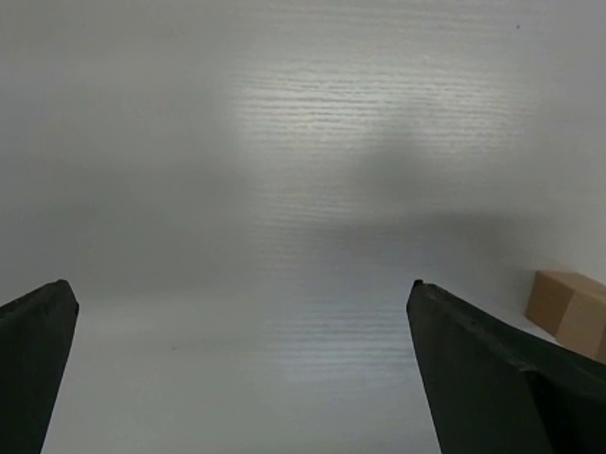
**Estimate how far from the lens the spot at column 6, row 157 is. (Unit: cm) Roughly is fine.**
approx. 24 centimetres

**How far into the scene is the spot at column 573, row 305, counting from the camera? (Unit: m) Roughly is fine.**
approx. 0.29 metres

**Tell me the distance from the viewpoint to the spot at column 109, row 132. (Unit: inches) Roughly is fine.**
approx. 10 inches

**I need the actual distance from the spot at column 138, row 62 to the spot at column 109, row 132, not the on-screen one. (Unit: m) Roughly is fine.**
approx. 0.03 metres

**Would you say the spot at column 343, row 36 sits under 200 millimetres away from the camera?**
no

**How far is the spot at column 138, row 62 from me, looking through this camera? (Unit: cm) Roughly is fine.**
approx. 25 centimetres

